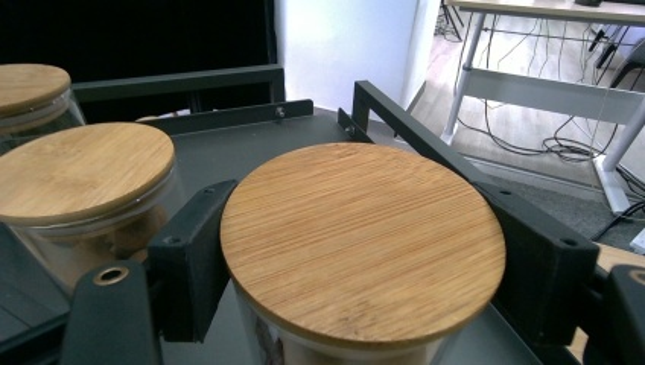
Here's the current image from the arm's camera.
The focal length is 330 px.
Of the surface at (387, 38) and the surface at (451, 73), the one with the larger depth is the surface at (451, 73).
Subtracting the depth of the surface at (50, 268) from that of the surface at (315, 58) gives 1.76m.
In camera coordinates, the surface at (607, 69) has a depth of 2.59m.
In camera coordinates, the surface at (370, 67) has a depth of 1.85m.
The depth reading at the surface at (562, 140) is 1.80m.
